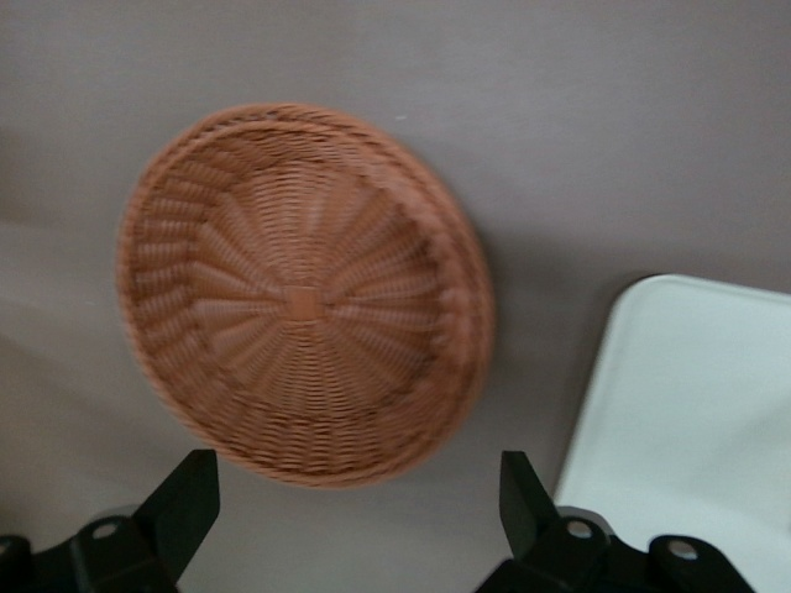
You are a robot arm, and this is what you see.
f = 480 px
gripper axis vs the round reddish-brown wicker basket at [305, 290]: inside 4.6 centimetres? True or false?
false
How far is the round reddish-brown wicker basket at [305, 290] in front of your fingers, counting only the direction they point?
232 millimetres
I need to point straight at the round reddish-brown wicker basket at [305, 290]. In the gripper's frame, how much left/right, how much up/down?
left: 62 millimetres and up: 24 millimetres
